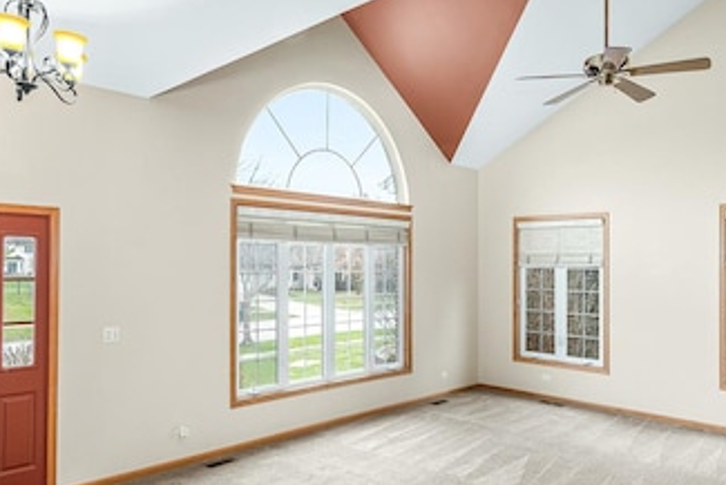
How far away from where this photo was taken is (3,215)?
12.7 ft

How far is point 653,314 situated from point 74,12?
17.8 ft

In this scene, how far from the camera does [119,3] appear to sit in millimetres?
3370

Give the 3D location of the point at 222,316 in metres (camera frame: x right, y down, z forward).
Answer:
(-1.12, 0.59, 4.84)

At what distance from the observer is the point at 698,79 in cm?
544

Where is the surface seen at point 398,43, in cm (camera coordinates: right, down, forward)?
(35, -190, 569)

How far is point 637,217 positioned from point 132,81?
4.72 meters

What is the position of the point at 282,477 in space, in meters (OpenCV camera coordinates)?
(-0.58, 1.71, 4.39)

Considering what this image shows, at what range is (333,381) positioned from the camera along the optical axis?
5746mm

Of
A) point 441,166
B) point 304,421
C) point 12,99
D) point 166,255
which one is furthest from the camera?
point 441,166

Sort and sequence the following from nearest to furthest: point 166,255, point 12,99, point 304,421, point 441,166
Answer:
point 12,99 → point 166,255 → point 304,421 → point 441,166

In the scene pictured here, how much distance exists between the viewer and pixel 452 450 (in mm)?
4962

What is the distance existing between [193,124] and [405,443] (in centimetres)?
318

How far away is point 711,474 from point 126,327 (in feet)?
14.4

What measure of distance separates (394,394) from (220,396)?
6.89ft

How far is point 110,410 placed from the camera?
14.0ft

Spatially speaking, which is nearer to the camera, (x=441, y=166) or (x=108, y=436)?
(x=108, y=436)

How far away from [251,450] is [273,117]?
2853mm

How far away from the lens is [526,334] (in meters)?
6.88

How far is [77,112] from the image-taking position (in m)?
4.10

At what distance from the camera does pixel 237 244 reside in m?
5.00

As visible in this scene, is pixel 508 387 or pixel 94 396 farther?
pixel 508 387

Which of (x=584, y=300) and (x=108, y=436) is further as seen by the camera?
(x=584, y=300)
